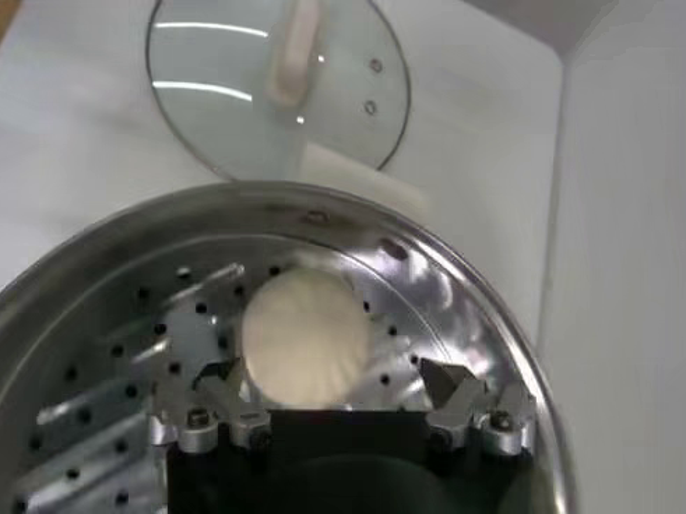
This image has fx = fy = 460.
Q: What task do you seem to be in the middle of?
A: Placing or picking up a bun in a steamer
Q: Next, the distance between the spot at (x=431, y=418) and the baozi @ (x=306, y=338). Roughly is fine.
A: around 0.11 metres
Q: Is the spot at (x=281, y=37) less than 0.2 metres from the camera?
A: no
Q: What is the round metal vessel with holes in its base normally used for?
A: It is normally used for cooking food with steam.
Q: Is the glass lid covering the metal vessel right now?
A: No, it's lying beside it.
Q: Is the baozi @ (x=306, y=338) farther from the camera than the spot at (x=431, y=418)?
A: yes
